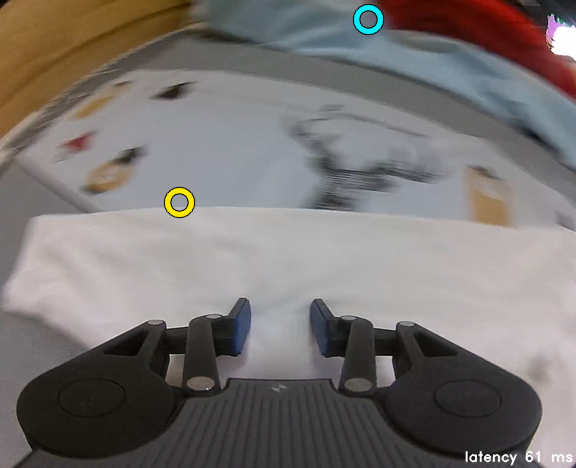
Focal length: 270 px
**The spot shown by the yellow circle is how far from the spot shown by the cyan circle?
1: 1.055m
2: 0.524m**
2

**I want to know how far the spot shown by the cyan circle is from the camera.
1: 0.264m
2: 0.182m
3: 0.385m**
3

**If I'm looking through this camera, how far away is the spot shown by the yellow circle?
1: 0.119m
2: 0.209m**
2

